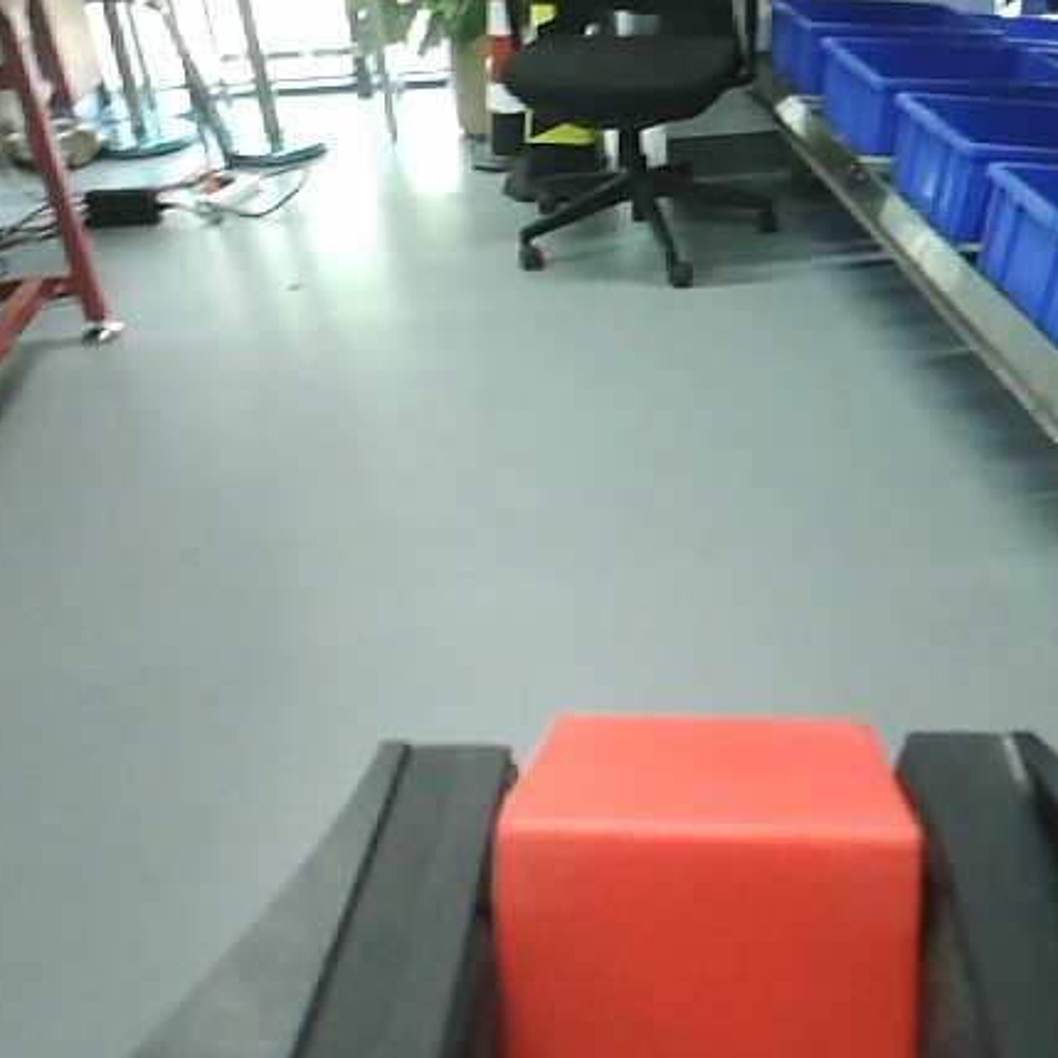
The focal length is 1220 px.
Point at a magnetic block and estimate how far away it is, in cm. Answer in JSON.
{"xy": [706, 879], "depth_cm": 9.1}
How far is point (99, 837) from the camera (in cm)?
144.2
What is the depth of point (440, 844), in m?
0.094
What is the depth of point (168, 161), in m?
3.676
